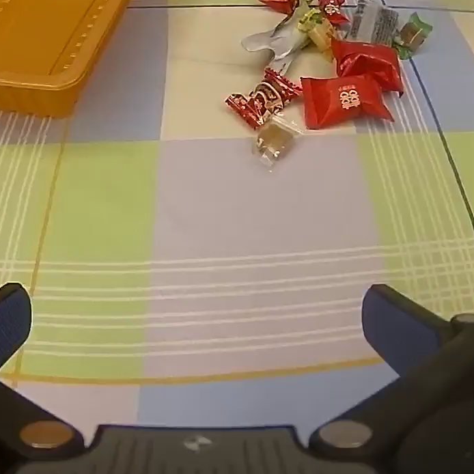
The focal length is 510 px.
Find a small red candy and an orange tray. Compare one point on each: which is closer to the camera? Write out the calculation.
Small red candy: at (332, 100), depth ≈ 36.3 cm
Orange tray: at (10, 20), depth ≈ 46.0 cm
Compare the depths: 36.3 < 46.0
Closer to the camera: small red candy
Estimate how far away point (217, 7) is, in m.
0.470
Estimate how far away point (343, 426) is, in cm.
6.0
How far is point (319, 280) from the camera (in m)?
0.292
